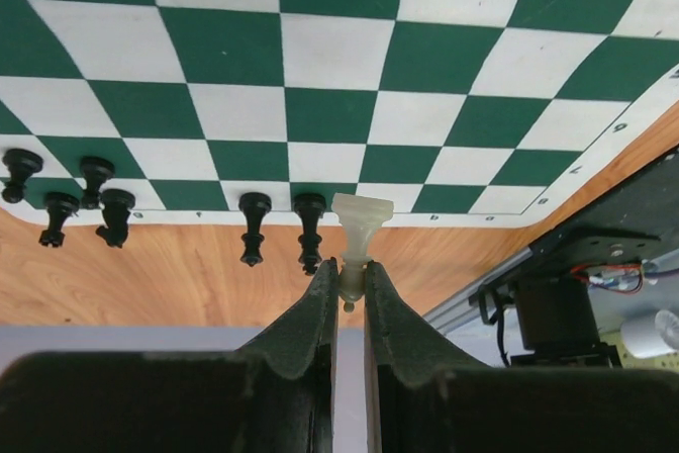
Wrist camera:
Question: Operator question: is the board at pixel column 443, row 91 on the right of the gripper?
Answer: Yes

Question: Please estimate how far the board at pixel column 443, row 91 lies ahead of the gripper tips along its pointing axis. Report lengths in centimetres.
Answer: It's 6.9 centimetres.

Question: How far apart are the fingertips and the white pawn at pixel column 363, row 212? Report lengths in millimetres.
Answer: 23 millimetres from the fingertips.

